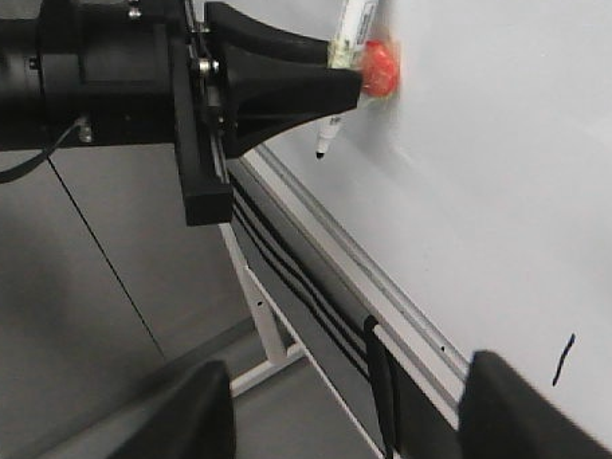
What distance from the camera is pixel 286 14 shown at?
43.2 cm

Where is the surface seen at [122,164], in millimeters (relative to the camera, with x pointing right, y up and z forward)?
(-273, 98, 1010)

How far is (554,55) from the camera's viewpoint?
229 mm

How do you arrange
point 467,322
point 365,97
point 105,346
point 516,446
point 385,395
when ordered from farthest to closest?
point 105,346 → point 385,395 → point 467,322 → point 365,97 → point 516,446

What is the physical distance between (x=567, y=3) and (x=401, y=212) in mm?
201

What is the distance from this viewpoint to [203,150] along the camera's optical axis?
0.878ft

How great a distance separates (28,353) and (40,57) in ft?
3.332

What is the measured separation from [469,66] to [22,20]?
0.185 meters

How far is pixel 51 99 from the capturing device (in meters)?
0.275

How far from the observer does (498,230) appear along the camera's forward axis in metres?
0.311

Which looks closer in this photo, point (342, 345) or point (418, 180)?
point (418, 180)

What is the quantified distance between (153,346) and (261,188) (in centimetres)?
70.9

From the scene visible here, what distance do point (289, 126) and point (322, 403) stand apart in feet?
3.712

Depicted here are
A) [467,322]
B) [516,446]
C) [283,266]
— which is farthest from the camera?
[283,266]

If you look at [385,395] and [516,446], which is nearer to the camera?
[516,446]

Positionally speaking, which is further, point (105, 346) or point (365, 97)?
point (105, 346)

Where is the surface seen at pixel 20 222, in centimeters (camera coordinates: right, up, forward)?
(-41.3, 1.1, 99.4)

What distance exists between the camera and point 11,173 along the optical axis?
0.336m

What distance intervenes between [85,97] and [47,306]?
36.51 inches

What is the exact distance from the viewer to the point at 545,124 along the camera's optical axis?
249 mm

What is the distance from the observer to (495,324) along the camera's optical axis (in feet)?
1.174

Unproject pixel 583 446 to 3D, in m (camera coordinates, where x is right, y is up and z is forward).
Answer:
(0.034, -0.027, 0.079)

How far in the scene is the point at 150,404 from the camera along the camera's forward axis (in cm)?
141.9
